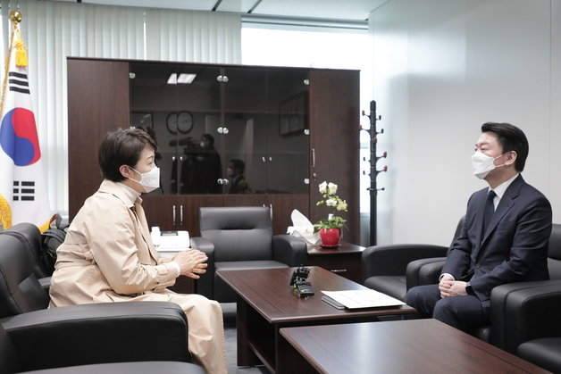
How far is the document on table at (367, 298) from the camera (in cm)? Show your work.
Edge pixels: (321, 291), (404, 304)
Real size ≈ 37.2 cm
Size in the image = √((404 − 321)² + (304 − 291)²) = 84 px
Focal length ≈ 580 px
Depth = focal length × real size ÷ size in the image = 580 × 37.2 ÷ 84 = 256.9 cm
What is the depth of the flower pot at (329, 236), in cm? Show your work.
Edge pixels: (318, 234), (341, 234)
Real size ≈ 18.1 cm
Size in the image = 341 − 318 = 23 px
Depth = focal length × real size ÷ size in the image = 580 × 18.1 ÷ 23 = 456.4 cm
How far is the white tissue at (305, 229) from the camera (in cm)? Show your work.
Edge pixels: (288, 226), (319, 243)
Real size ≈ 29.8 cm
Size in the image = √((319 − 288)² + (243 − 226)²) = 35 px
Depth = focal length × real size ÷ size in the image = 580 × 29.8 ÷ 35 = 493.8 cm
